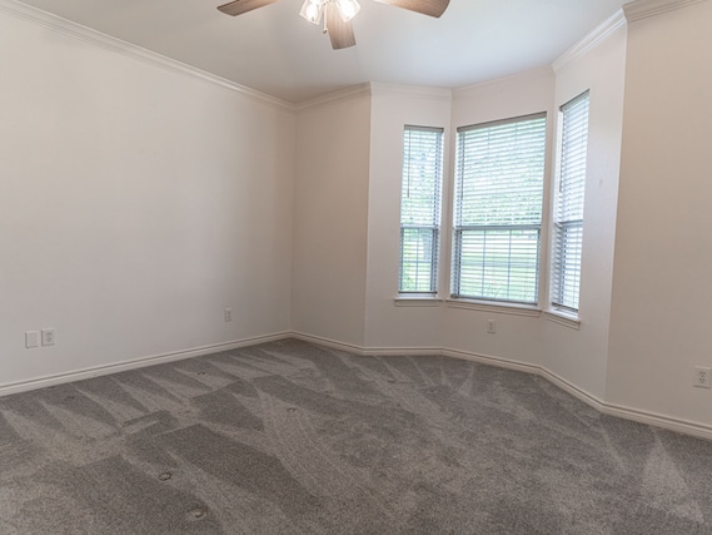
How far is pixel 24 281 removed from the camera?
9.64 ft

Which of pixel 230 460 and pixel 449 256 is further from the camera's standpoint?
pixel 449 256

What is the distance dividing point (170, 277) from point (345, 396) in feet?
6.59

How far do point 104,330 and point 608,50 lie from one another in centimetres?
444

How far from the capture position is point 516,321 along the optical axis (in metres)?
3.70

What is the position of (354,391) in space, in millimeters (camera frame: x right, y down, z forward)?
(-6, 971, 3114)

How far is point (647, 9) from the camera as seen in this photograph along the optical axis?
2.50 meters

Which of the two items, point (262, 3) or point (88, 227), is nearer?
point (262, 3)

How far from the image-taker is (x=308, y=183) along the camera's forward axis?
15.1 feet

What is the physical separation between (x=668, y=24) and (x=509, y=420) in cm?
275

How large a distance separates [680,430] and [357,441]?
208 cm

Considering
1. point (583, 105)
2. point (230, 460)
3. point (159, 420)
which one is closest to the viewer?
point (230, 460)

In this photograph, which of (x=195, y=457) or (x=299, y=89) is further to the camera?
(x=299, y=89)

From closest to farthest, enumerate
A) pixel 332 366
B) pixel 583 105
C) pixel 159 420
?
1. pixel 159 420
2. pixel 583 105
3. pixel 332 366

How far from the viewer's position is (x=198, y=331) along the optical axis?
13.1 feet

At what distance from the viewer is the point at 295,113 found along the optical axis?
469 cm

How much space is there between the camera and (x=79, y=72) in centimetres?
312

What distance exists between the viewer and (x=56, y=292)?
3.09 metres

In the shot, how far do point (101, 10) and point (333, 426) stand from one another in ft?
10.8

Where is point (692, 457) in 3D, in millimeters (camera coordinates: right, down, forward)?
(1891, 1068, 2159)

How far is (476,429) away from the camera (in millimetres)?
2489

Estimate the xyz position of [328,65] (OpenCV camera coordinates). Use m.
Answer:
(-0.25, -1.83, 3.61)

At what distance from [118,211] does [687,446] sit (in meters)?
4.37
